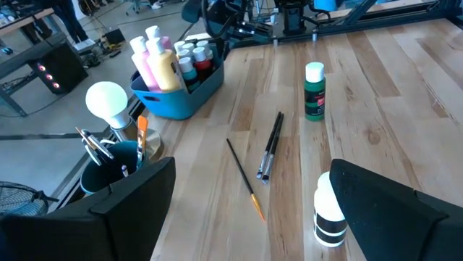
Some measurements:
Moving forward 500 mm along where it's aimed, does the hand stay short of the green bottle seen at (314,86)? Nope.
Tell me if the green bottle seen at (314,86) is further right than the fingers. Yep.
